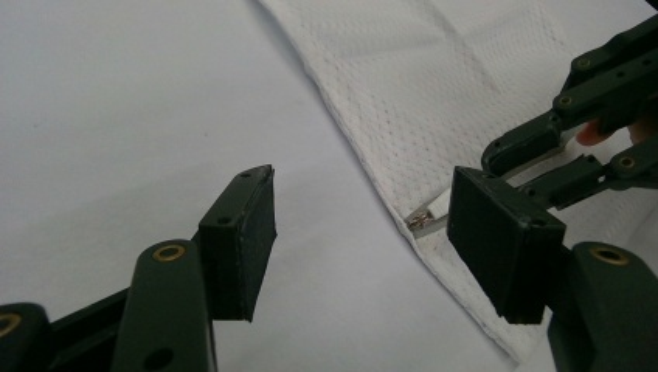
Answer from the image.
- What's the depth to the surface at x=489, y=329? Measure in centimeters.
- about 16.7 centimeters
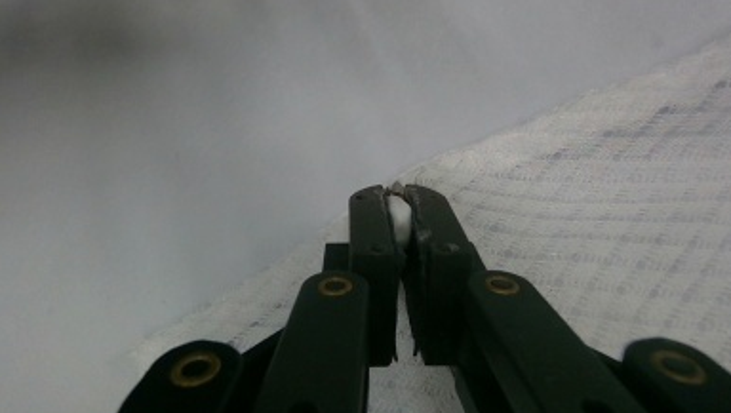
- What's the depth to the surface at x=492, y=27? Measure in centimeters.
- about 13.4 centimeters
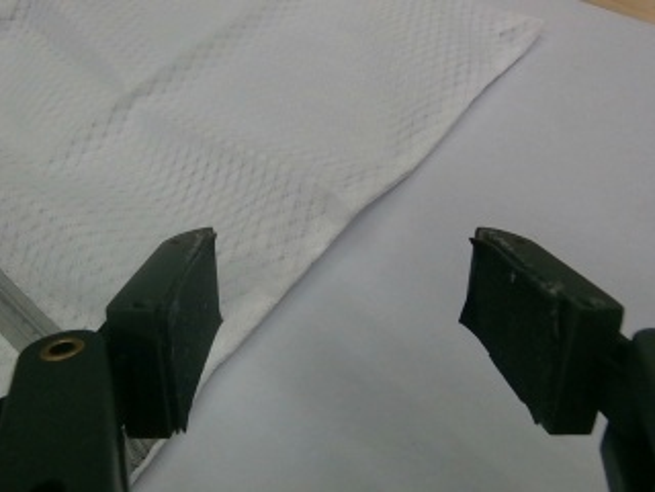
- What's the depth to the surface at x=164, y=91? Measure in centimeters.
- about 23.6 centimeters
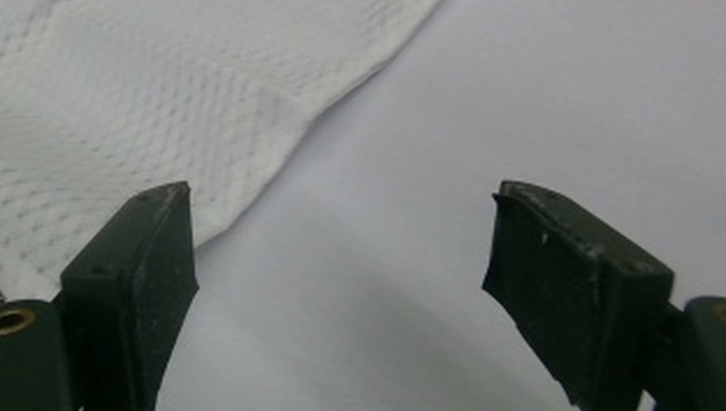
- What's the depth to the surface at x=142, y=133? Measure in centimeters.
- about 17.1 centimeters
